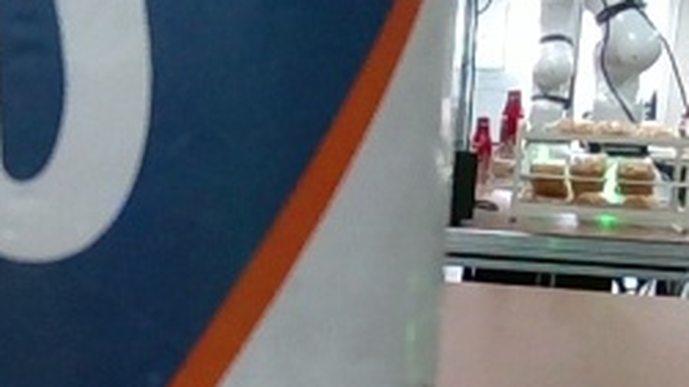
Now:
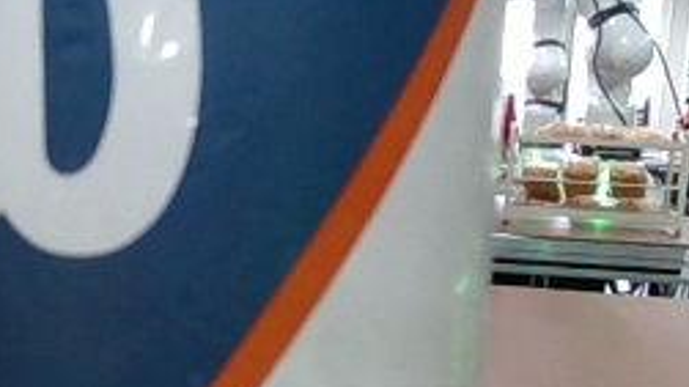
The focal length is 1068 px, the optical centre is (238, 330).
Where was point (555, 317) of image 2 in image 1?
[562, 316]
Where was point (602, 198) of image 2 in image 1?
[609, 195]
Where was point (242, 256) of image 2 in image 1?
moved
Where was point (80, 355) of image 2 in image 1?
moved
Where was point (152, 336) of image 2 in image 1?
moved
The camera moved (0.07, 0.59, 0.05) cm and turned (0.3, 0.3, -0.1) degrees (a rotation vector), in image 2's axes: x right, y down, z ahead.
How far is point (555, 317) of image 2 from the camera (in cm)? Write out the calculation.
Same point in image 1: (562, 316)
Lens distortion: small
With the camera's turn undone = (562, 316) rotated by (-0.3, -0.3, 0.1) degrees = (556, 322)
Parallax in y = 322 - 317 = 5 px, too small to triangulate
Estimated depth ~ 100.3 cm
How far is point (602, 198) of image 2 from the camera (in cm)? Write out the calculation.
Same point in image 1: (609, 195)
Lens distortion: small
With the camera's turn undone = (609, 195) rotated by (-0.3, -0.3, 0.1) degrees = (603, 202)
Parallax in y = 202 - 198 = 4 px, too small to triangulate
Estimated depth ~ 193.1 cm
